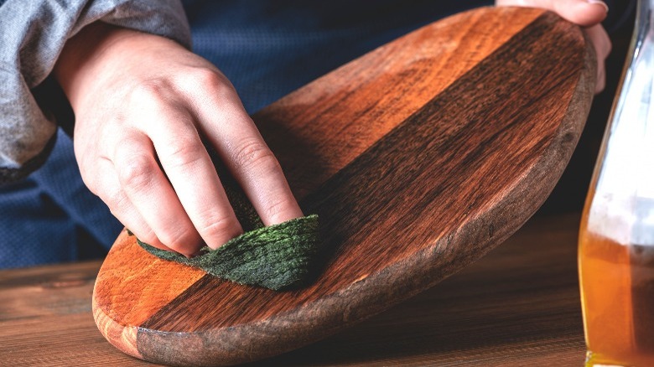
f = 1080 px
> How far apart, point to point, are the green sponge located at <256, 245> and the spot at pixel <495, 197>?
~143 millimetres
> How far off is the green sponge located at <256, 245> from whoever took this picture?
~635 millimetres
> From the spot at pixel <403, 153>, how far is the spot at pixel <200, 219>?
~156 millimetres
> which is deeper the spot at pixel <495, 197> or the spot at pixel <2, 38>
The spot at pixel <2, 38>
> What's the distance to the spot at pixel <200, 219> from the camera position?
~635 millimetres
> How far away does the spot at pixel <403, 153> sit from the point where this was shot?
~718 millimetres
